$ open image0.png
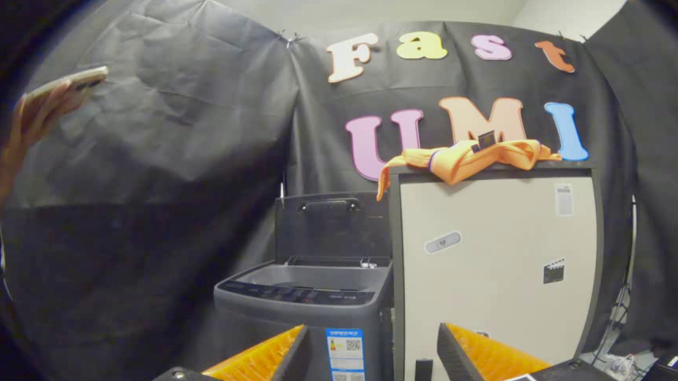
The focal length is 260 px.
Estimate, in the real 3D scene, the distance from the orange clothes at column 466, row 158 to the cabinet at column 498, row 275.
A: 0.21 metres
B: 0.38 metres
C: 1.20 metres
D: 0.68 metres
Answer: A
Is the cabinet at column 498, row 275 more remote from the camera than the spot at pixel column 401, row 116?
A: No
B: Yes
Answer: A
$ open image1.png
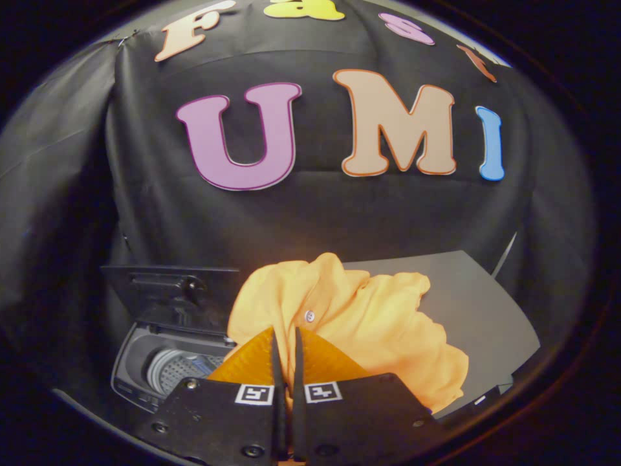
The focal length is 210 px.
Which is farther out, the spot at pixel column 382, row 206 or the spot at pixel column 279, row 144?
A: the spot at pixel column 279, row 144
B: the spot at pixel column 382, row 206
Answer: B
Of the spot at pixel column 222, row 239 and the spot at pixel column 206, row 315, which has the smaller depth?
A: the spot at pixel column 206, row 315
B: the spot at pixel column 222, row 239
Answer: A
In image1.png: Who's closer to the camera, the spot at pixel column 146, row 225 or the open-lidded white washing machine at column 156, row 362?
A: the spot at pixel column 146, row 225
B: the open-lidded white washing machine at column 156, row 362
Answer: B
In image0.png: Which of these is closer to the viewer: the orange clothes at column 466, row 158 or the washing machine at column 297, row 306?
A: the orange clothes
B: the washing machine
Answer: A
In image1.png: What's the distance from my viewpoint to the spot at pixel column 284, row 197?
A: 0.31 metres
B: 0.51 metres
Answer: B
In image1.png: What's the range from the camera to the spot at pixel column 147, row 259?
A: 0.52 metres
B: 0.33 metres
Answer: A
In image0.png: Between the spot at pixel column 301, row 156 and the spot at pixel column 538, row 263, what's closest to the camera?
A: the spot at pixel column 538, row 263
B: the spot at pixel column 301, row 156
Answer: A
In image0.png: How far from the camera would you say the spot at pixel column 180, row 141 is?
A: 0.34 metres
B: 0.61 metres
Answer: B
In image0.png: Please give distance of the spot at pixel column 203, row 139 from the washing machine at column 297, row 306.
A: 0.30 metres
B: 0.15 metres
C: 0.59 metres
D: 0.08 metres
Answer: C
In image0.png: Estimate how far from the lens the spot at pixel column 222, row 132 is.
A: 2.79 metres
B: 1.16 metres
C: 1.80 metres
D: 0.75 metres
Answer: D
